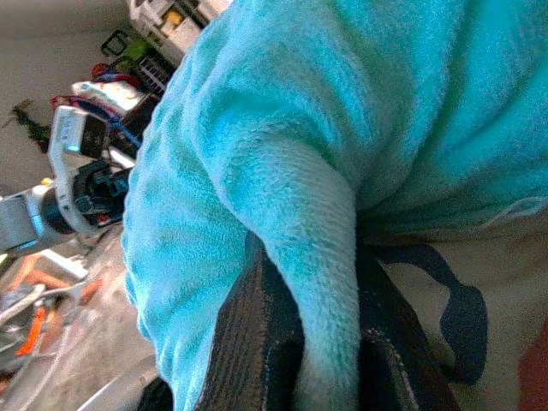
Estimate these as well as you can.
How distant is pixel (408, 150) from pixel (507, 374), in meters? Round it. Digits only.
0.05

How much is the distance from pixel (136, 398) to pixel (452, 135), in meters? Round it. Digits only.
0.43

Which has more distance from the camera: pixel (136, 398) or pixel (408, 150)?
pixel (136, 398)

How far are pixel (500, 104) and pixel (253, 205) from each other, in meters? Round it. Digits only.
0.05

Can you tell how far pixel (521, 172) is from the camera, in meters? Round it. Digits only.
0.08

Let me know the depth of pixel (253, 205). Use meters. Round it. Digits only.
0.06

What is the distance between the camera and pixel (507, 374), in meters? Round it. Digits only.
0.08

